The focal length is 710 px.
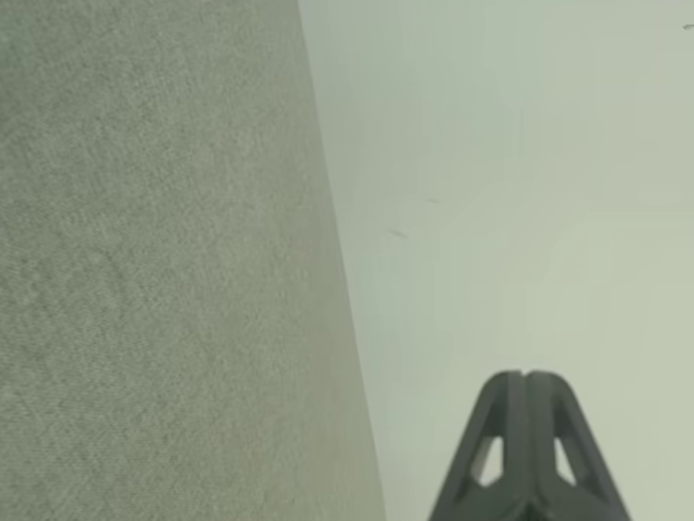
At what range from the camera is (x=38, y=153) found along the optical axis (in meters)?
0.200

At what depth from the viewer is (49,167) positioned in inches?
7.99

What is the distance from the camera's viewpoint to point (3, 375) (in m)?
0.182

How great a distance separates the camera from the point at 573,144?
0.462m

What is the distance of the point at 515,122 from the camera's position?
0.470 meters

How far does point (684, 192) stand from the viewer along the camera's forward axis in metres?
0.445

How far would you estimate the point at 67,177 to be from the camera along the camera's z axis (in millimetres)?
208
